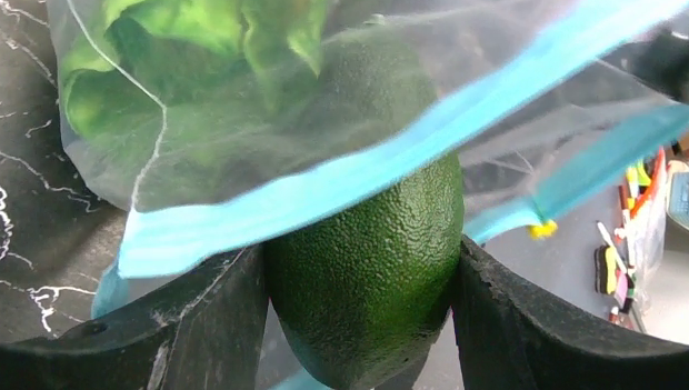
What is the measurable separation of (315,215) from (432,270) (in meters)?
0.033

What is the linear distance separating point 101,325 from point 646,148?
0.140 metres

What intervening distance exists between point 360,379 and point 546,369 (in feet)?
0.242

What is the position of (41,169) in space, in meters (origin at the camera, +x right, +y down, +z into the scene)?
(-0.155, -0.013, 0.251)

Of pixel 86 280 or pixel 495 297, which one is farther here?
pixel 86 280

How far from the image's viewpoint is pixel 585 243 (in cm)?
70.8

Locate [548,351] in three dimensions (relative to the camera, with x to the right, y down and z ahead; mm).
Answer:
(28, 21, 65)

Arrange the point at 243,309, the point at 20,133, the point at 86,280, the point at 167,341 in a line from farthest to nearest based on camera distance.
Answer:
the point at 86,280 > the point at 20,133 > the point at 243,309 > the point at 167,341

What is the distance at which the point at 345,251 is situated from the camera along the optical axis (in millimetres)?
114

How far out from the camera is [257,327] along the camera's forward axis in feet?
0.416

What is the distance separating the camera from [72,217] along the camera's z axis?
0.262 metres

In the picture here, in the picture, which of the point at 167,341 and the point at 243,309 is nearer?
the point at 167,341

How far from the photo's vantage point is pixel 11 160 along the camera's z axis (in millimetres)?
243

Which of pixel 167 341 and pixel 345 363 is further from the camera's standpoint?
pixel 345 363

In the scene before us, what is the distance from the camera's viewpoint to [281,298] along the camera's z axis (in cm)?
12.8

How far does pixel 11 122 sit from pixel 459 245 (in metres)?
0.234

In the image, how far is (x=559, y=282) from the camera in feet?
2.148

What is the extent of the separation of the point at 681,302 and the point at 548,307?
258.1 centimetres

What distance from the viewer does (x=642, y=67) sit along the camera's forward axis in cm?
10.9

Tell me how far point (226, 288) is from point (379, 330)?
4.1 centimetres

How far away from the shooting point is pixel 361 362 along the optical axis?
0.125m

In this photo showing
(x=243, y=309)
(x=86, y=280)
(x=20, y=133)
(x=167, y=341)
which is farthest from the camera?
(x=86, y=280)

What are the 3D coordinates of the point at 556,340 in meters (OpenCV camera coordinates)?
(0.029, 0.020, 0.065)
